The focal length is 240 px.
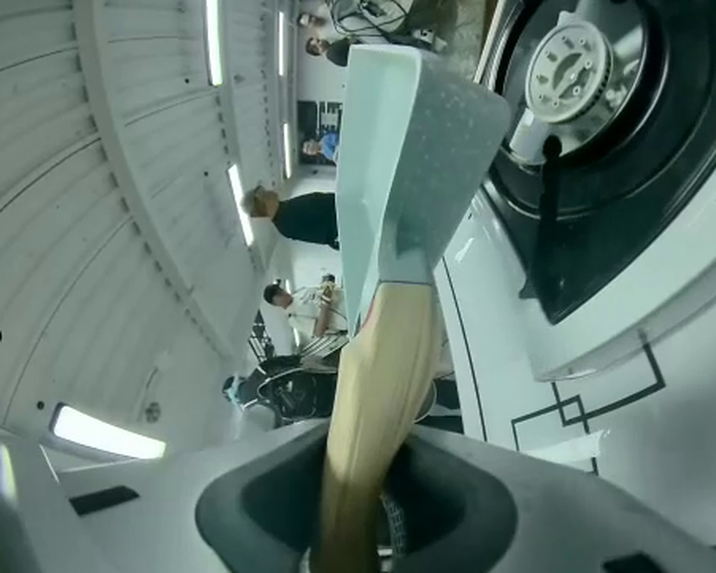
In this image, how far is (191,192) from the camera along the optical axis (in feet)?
8.426

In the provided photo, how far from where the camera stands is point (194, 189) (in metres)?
2.620

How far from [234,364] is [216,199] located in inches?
106.13

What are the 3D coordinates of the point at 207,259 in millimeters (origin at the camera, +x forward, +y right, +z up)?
(3118, -2160, 409)

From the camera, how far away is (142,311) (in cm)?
190.5

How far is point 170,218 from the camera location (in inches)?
89.04

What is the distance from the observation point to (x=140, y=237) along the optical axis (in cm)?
184.2

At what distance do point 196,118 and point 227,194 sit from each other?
1.337 m

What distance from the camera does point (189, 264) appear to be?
2.708 m

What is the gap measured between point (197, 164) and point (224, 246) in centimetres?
138.7

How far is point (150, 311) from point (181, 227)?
1.065 metres

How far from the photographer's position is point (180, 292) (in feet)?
8.116

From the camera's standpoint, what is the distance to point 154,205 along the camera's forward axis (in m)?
1.973

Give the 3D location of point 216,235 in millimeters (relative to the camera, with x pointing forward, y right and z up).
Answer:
(3332, -2146, 794)

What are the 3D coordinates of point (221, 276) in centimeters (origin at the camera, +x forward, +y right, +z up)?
(358.4, -220.6, 17.4)

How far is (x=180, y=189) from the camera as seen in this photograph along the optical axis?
7.676ft

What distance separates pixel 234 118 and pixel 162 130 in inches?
55.19
